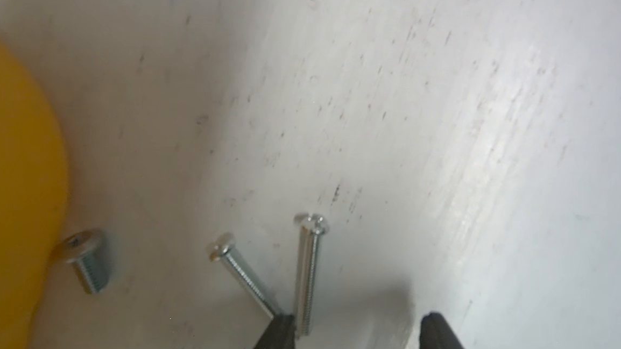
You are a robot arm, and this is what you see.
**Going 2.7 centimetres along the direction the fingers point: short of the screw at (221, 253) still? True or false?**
false

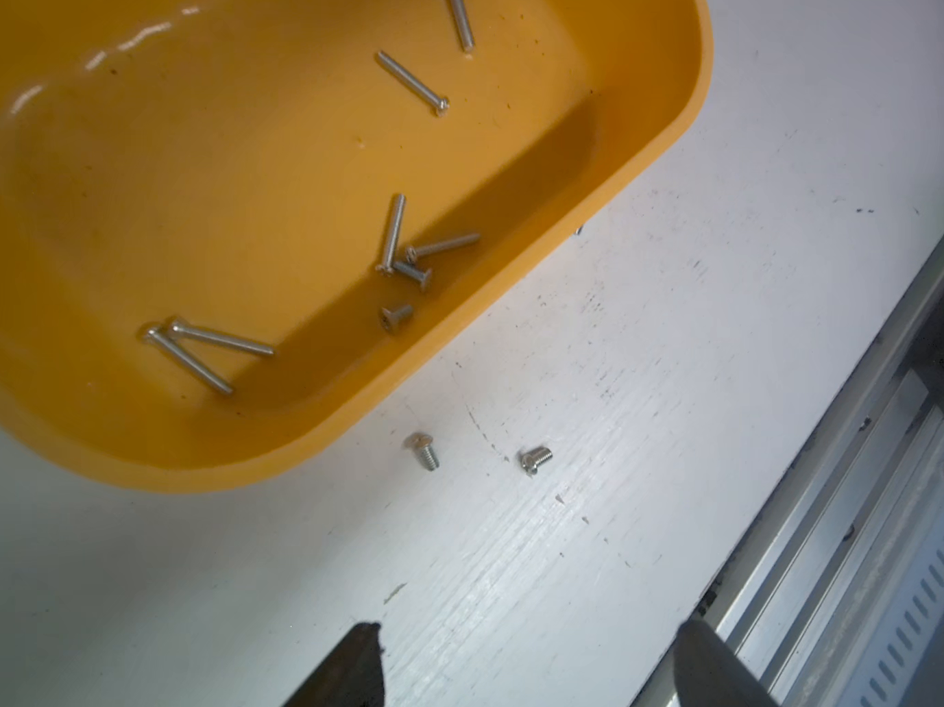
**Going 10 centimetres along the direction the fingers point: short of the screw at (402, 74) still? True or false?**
true

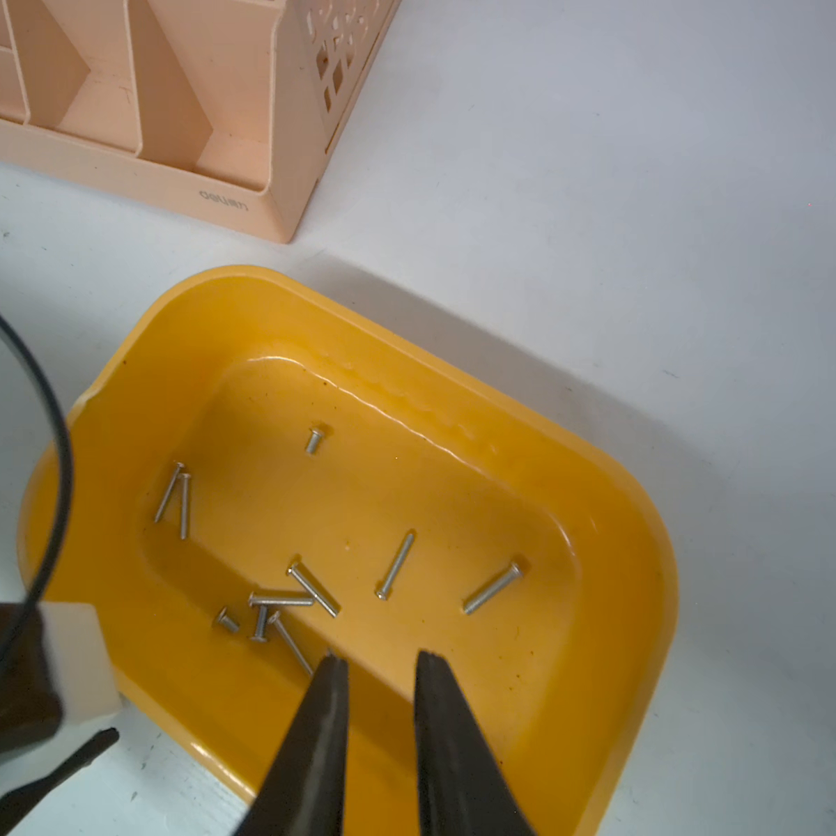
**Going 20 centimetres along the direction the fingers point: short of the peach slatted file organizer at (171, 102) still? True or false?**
true

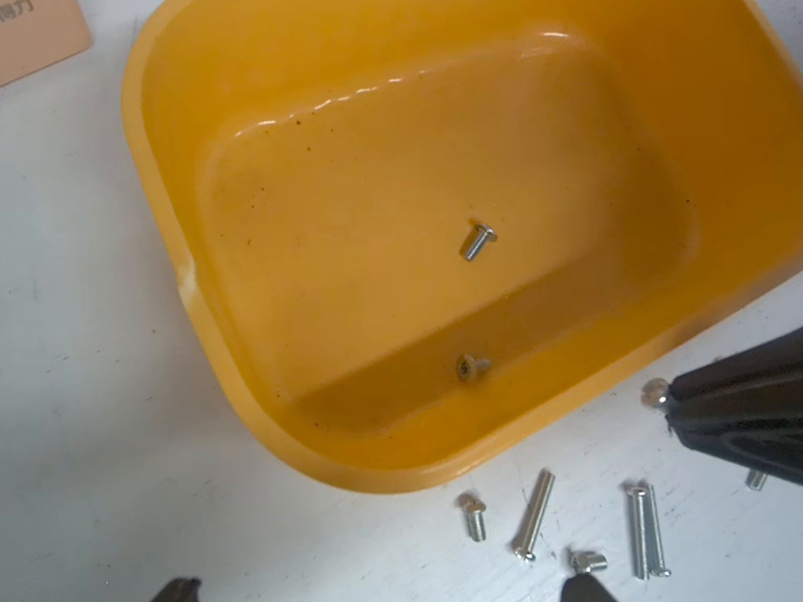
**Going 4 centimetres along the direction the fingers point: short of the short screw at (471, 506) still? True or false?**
true

